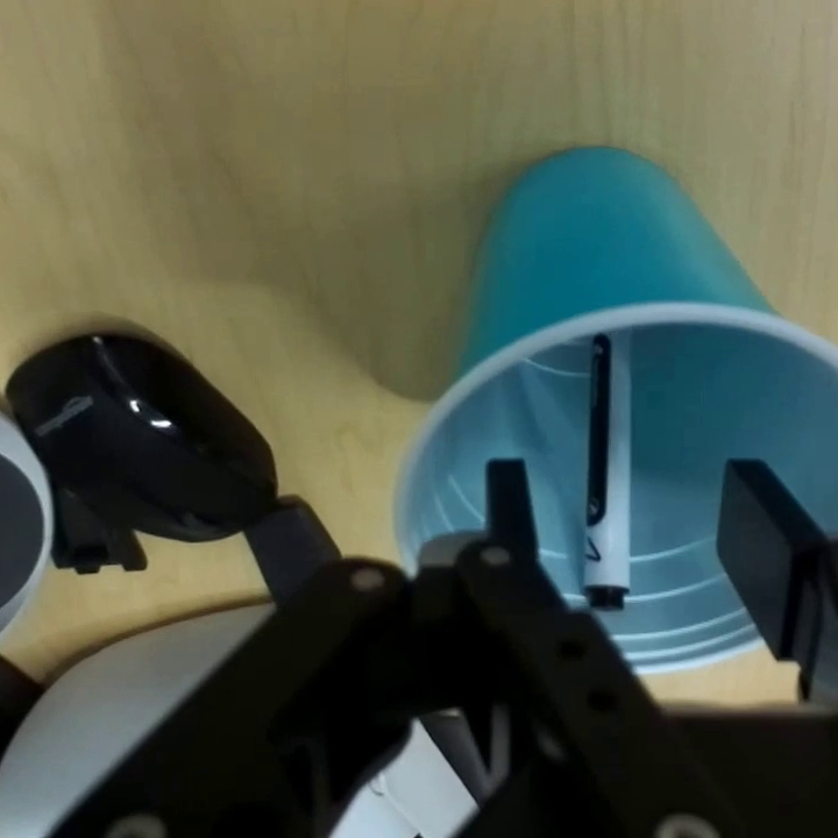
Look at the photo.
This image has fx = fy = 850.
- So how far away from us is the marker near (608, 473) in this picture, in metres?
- About 0.21 m.
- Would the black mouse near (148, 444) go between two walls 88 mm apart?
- Yes
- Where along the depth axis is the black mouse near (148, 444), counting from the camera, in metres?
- 0.27 m or so.
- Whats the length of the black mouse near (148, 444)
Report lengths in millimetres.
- Around 85 mm, longest side.
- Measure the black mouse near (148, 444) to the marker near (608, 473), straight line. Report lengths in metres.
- About 0.15 m apart.
